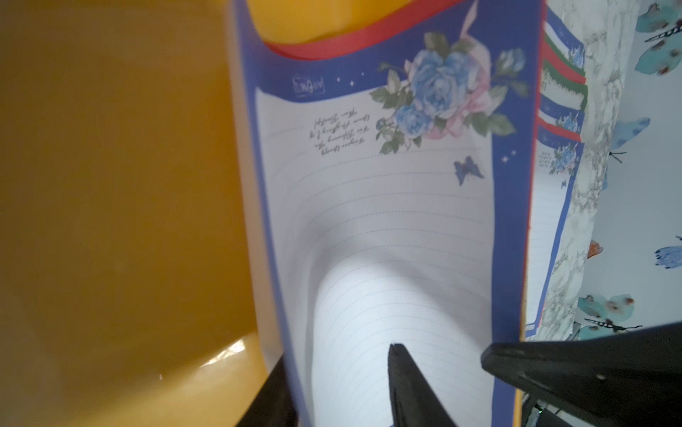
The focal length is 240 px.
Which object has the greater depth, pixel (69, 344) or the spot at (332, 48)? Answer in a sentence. From the camera's viewpoint, the farther of pixel (69, 344) and the spot at (332, 48) is the spot at (332, 48).
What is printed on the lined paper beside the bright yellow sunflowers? The flowers printed on the lined paper are not yellow sunflowers but blue and pink blossoms with green leaves, and there is cursive-style writing beside them.
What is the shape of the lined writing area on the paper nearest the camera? The lined writing area is approximately rectangular, although the paper is curved.
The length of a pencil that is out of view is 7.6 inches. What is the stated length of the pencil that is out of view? The stated length of the pencil is 7.6 inches.
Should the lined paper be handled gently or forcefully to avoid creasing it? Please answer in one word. Gently.
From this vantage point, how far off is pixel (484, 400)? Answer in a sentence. Relative to the camera, pixel (484, 400) sits at a depth of 13.7 cm.
